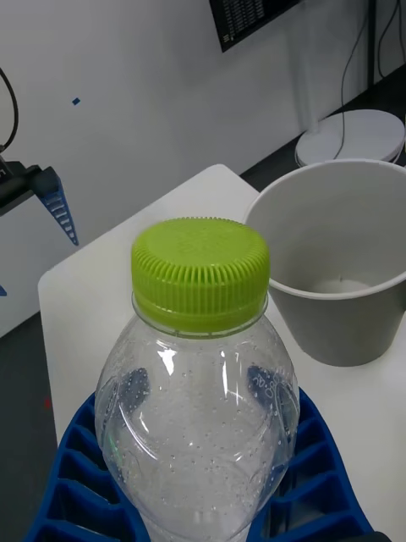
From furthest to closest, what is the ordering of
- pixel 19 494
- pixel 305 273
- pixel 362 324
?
pixel 19 494 → pixel 305 273 → pixel 362 324

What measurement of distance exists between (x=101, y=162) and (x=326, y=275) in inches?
55.80

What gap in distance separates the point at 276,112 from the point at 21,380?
2.092m

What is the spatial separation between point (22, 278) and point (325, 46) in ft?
7.000

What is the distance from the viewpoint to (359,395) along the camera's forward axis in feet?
1.508

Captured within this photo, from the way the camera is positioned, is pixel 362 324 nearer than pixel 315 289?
Yes

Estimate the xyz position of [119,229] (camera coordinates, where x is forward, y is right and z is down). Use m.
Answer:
(0.923, -0.221, -0.124)

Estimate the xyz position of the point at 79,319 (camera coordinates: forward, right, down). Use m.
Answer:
(0.753, -0.273, 0.104)

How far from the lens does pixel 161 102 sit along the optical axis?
1.625 m

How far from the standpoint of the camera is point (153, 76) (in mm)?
1539

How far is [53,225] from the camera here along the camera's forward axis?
173.7 cm

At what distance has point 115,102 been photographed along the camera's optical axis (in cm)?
153.0

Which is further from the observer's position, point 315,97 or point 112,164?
point 315,97

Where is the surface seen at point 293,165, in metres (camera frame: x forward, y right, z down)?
(2.055, 0.585, -0.671)

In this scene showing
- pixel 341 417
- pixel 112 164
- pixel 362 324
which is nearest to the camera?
pixel 362 324

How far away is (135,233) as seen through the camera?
2.891ft

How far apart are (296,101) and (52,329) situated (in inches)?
75.76

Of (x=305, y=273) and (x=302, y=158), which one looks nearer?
(x=305, y=273)

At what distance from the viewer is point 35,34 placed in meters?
1.262

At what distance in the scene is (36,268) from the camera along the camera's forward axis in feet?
6.006

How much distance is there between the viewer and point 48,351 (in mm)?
724

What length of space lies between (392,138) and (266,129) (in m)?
0.692

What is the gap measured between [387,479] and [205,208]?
25.26 inches
